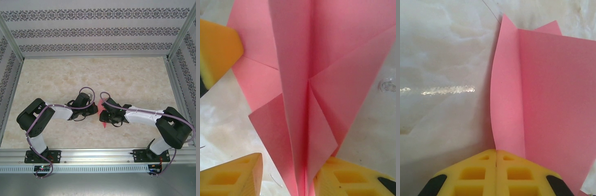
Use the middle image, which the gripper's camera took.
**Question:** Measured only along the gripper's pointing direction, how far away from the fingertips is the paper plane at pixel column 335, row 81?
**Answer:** 1.5 centimeters

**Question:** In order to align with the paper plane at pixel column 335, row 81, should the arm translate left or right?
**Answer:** right

